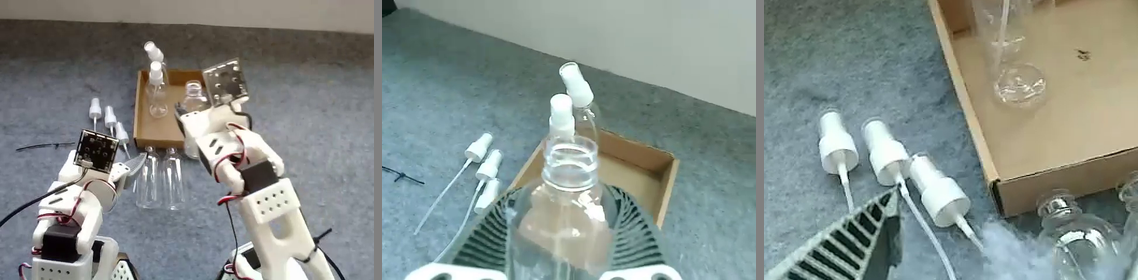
At what distance from the camera does the surface at (1039, 149) appear? No need to be exact. 28 centimetres.
20 centimetres — is the surface at (863, 36) closer than that to the camera? True or false? False.
Estimate the distance between the camera and the cardboard box located at (1107, 175). No need to be exact. Roughly 24 centimetres.
If I'm looking through this camera, how far away is the surface at (1008, 155)? No need to be exact. Close to 28 centimetres.
How much distance separates the camera from the open bottles located at (1070, 245)? No need to be exact. The open bottles located at (1070, 245) sit about 23 centimetres away.
The surface at (879, 218) is it farther from camera than the spray tops located at (886, 162)? True or false? False.
What's the camera's distance to the surface at (912, 53)? No need to be exact. Its depth is about 34 centimetres.
How far does the surface at (848, 208) lie from the point of view of this shot? No need to be exact. About 29 centimetres.
